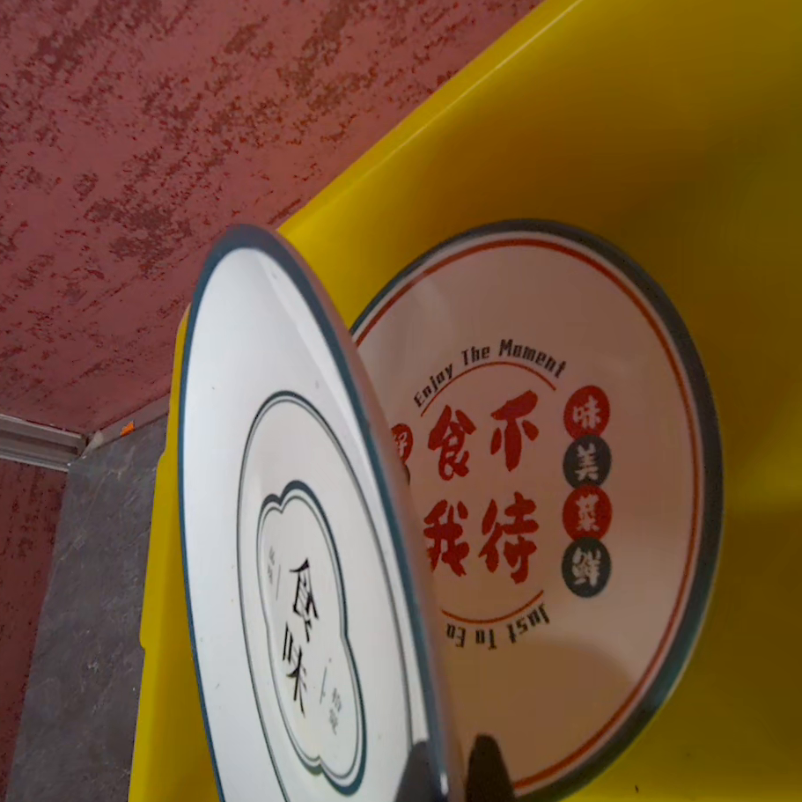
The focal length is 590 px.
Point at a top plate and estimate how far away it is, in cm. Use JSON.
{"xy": [525, 343], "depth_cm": 23.3}
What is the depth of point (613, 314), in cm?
19.5
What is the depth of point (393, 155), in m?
0.23
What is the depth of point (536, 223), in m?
0.22
